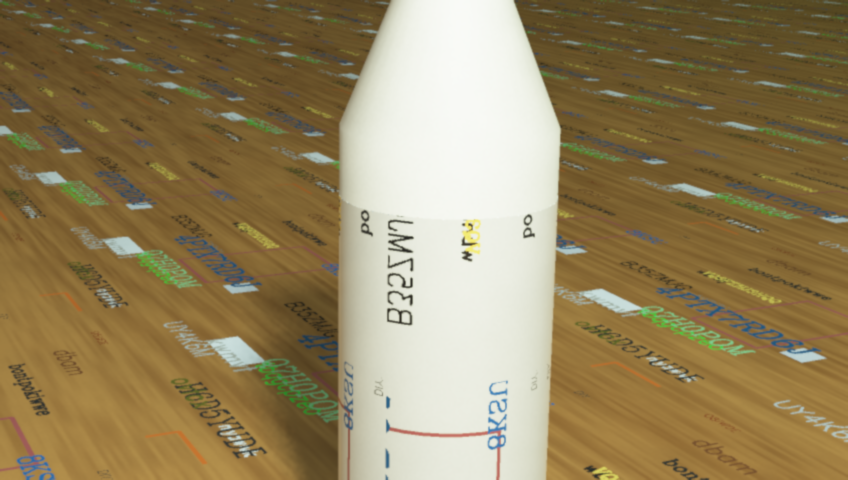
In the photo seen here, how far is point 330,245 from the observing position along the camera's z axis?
0.675 m

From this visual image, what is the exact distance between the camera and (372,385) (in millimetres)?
330

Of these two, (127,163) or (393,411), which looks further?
(127,163)

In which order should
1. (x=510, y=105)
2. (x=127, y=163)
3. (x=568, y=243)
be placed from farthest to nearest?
(x=127, y=163), (x=568, y=243), (x=510, y=105)

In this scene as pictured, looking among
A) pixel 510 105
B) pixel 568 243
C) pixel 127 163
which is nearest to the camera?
pixel 510 105

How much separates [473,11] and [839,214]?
494 millimetres

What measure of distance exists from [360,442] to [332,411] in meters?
0.131

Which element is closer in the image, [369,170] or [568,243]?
[369,170]

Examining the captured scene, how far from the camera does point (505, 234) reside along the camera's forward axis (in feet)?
1.040

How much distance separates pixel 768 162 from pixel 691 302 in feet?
1.074

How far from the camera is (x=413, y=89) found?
312mm

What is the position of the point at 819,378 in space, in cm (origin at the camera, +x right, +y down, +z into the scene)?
(14.3, 5.0, 50.5)

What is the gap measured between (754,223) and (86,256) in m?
0.341

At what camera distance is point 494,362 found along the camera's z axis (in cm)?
32.4

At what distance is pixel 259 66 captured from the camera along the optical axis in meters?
1.296

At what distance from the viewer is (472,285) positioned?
31.7 cm

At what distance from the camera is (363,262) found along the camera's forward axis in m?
0.325

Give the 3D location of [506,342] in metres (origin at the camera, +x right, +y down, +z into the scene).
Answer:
(0.019, 0.024, 0.324)

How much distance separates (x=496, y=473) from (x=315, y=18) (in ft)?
4.762

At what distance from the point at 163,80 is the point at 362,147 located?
91.2cm

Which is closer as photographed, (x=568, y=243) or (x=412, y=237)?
(x=412, y=237)

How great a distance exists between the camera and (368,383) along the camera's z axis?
13.01 inches

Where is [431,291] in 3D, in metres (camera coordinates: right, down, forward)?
(0.002, 0.012, 0.317)
